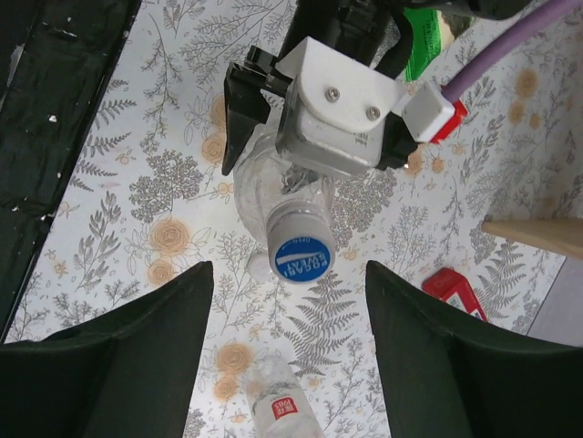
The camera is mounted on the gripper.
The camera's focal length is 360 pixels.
Suppose two copies of the red box at (448, 286) slid sideways at the same speed in opposite directions. Which way, left or right, is the one that exits the photo first going?
Answer:
Right.
After a quarter turn to the left, which edge would the red box at (448, 286) be closer to, the bottom or top?
Answer:
Top.
